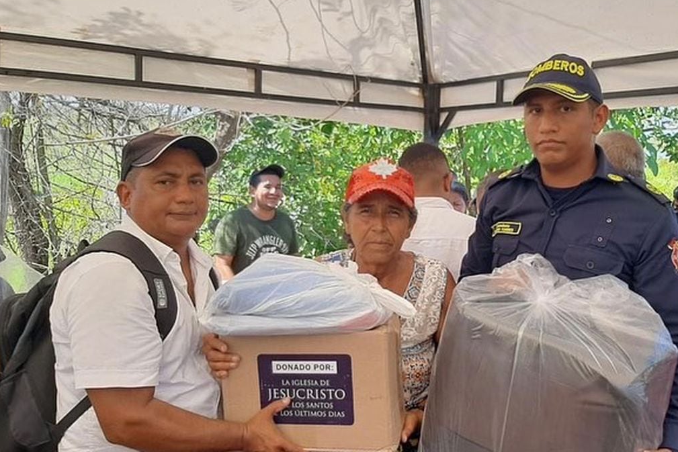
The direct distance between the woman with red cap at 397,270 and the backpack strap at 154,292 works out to 609 mm.
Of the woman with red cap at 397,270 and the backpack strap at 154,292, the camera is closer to the backpack strap.
